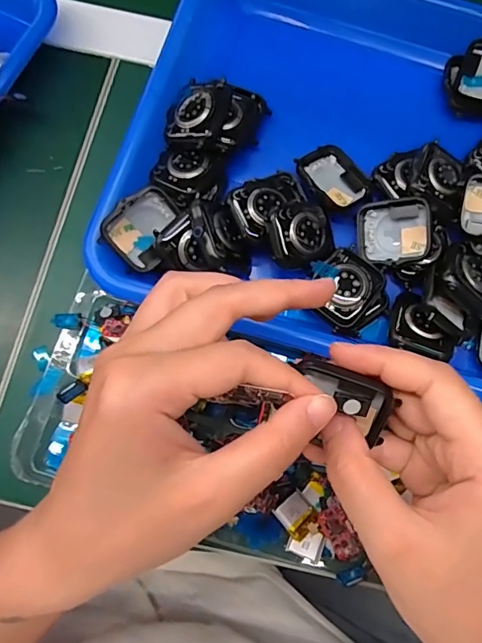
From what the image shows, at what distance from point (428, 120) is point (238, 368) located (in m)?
0.237

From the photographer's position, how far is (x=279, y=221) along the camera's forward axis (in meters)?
0.258

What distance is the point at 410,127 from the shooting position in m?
0.308

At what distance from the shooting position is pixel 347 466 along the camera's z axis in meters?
0.179

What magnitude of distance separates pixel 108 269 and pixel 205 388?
12.9 cm

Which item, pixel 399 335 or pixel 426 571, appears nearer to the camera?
pixel 426 571

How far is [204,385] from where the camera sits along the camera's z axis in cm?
16.4

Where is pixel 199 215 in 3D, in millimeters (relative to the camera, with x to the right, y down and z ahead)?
(-21, -57, 259)

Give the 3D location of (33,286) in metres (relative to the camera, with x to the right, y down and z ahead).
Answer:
(-0.125, -0.021, 0.305)

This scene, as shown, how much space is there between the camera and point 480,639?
0.160 m

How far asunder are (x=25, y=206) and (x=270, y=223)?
6.47 inches

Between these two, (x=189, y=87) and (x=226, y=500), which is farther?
(x=189, y=87)

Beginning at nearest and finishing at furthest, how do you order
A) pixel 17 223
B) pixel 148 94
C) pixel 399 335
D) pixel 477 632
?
pixel 477 632 < pixel 399 335 < pixel 148 94 < pixel 17 223

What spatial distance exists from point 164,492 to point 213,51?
265 millimetres

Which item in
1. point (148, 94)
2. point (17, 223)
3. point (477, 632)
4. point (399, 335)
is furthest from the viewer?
point (17, 223)

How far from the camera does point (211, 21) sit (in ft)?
0.983

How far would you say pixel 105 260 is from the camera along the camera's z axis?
269 mm

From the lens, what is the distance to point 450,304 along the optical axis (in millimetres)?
262

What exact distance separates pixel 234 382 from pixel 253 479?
3.4cm

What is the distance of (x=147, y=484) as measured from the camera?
16.1cm

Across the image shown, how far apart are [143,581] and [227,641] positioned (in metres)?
0.121

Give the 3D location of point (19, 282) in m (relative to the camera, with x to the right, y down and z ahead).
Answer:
(-0.134, -0.024, 0.305)

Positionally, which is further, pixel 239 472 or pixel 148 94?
pixel 148 94
